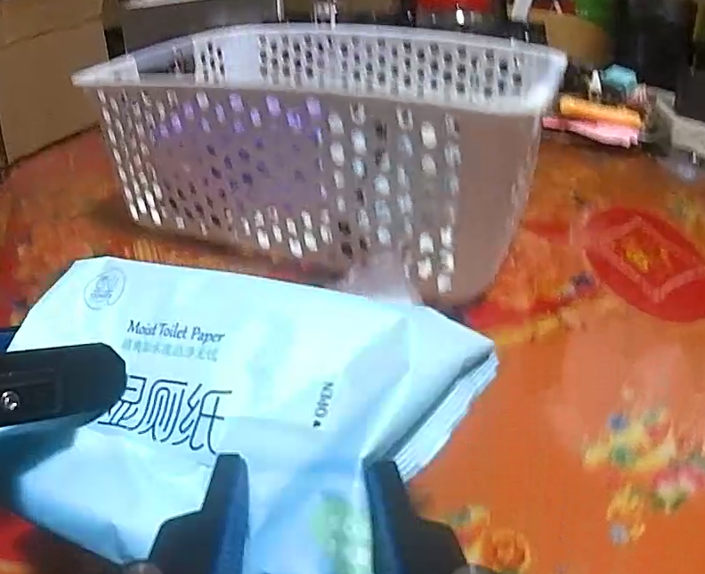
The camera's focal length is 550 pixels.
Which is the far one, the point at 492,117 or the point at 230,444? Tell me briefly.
The point at 492,117 is the more distant one.
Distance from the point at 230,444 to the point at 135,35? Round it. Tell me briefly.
Around 0.73 meters.
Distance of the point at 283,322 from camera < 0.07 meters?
no
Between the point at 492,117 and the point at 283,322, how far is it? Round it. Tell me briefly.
I'd say 0.14 meters.
